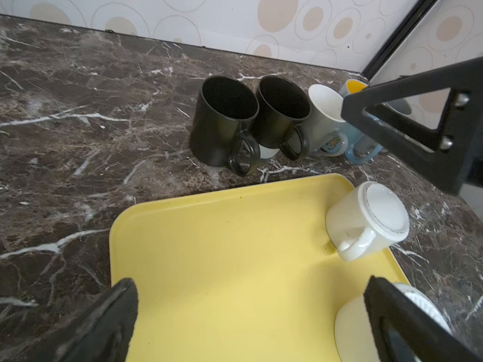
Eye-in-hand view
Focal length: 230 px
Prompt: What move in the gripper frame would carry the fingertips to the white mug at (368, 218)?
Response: 15.2 cm right, 10.5 cm down, 17.2 cm forward

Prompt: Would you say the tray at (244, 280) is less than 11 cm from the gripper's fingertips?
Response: No

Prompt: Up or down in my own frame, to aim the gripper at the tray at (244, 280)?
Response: Down

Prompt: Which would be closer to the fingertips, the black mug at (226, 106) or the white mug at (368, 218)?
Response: white mug

